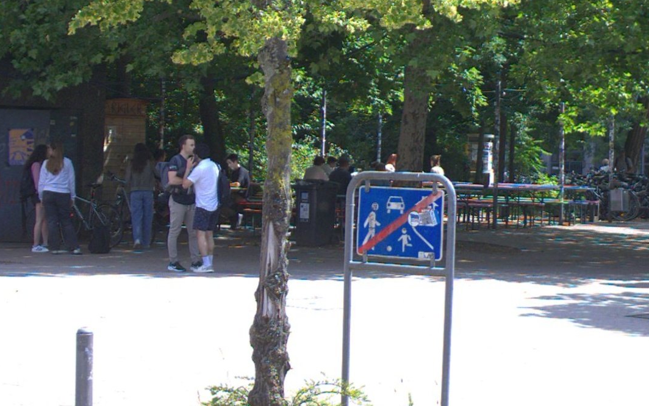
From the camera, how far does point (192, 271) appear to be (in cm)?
2756

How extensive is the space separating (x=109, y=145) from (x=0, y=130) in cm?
244

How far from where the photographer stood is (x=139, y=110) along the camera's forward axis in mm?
37683

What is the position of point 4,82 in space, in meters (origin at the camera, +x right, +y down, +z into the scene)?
(-5.28, -1.98, 34.47)

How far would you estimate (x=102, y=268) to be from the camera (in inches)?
1092

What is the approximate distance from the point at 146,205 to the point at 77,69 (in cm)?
312

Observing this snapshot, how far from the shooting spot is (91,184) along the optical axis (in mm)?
31854

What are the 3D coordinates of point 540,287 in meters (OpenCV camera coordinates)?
(2.61, 1.01, 25.23)

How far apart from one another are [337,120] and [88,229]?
57.1ft

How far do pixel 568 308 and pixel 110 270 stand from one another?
22.5 ft

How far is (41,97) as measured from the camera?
35111 mm

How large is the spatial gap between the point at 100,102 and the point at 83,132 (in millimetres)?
621

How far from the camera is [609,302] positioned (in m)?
24.0

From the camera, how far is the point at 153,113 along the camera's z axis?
37952 millimetres

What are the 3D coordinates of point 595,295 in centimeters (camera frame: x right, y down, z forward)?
(319, 108, 2462)

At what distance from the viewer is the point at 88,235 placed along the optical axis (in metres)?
31.8

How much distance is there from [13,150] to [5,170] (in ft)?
1.14

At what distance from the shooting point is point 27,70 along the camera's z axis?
114 feet
